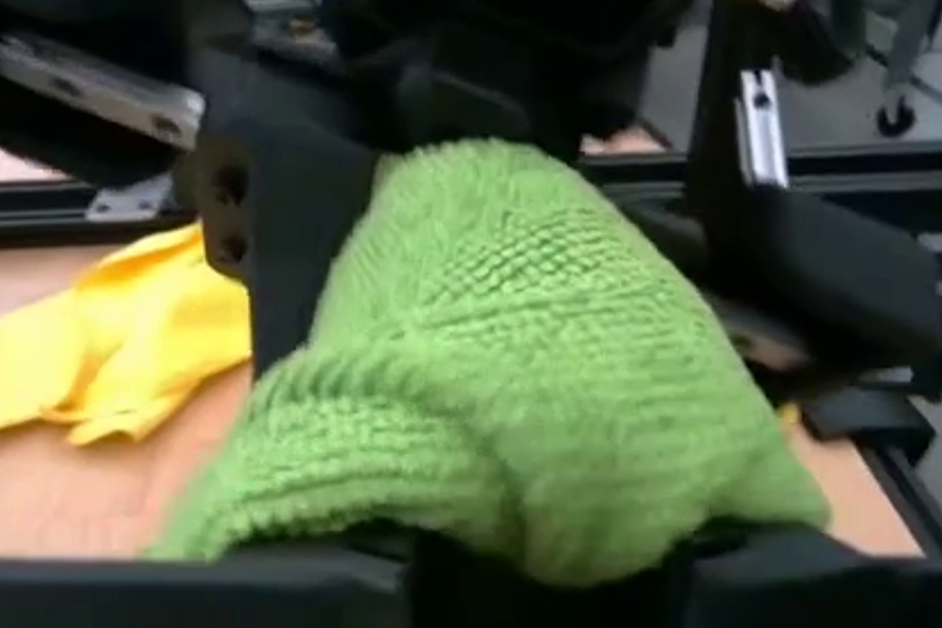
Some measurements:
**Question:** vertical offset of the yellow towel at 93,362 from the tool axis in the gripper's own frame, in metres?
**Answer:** 0.114 m down

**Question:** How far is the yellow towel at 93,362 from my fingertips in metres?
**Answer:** approx. 0.344 m

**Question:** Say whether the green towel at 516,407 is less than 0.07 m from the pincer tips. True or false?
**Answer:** true

